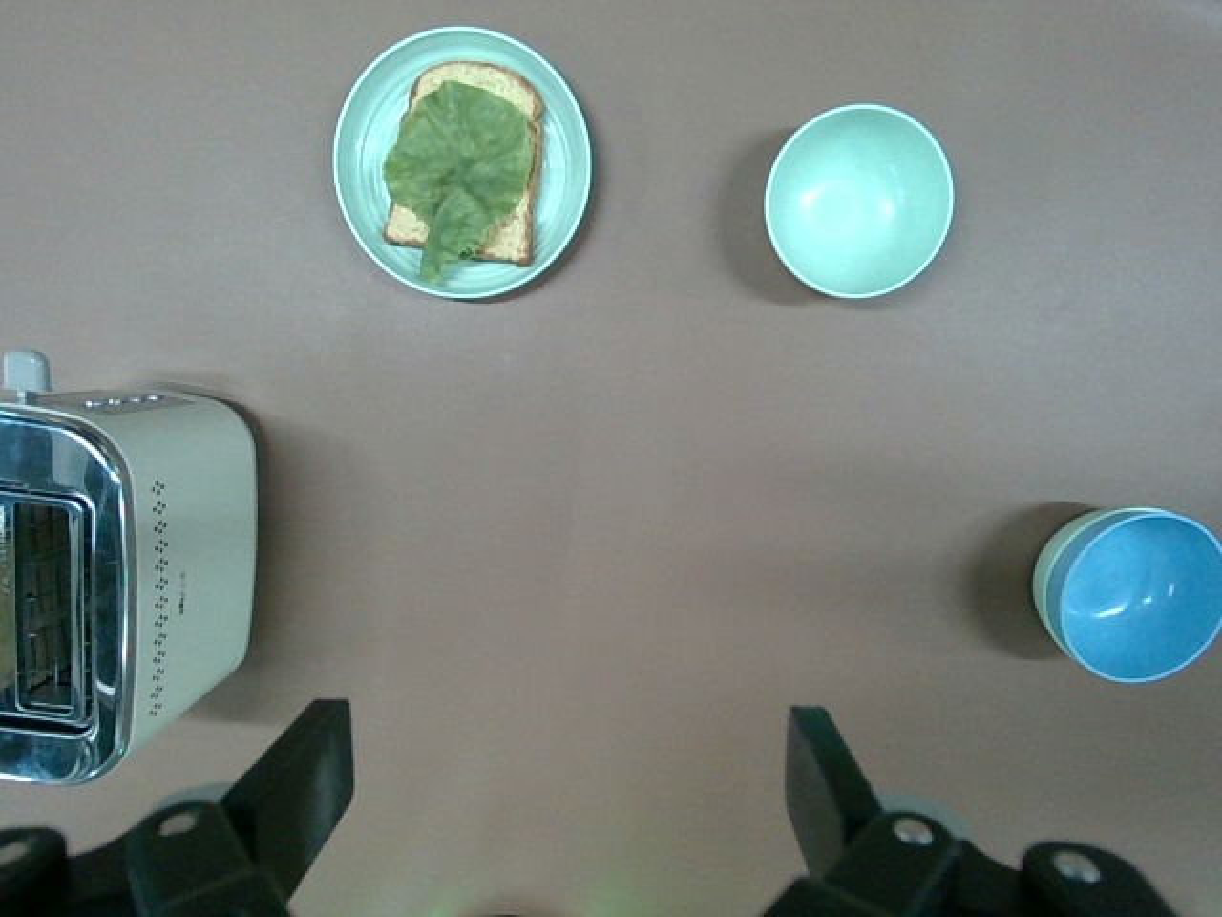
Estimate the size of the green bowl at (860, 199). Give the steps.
True span: about 13.4 cm
Edges: (794, 135), (925, 266)
Span in the image = sqrt((925 - 794)^2 + (266 - 135)^2) = 185 px
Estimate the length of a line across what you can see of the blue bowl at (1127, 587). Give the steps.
True span: about 13.6 cm
Edges: (1127, 509), (1127, 681)
Span in the image = 681 - 509 = 172 px
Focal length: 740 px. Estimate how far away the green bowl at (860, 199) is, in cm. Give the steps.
Depth = focal length * true span / span in the image = 740 * 13.4 / 185 = 53.6 cm
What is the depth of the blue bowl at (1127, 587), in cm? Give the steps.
Depth = focal length * true span / span in the image = 740 * 13.6 / 172 = 58.5 cm
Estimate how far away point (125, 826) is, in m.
0.69
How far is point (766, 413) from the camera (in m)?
0.61
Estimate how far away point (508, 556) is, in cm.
63.4
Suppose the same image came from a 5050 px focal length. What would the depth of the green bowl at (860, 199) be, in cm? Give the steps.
Depth = focal length * true span / span in the image = 5050 * 13.4 / 185 = 365.8 cm
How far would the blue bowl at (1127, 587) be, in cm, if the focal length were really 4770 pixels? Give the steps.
Depth = focal length * true span / span in the image = 4770 * 13.6 / 172 = 377.2 cm
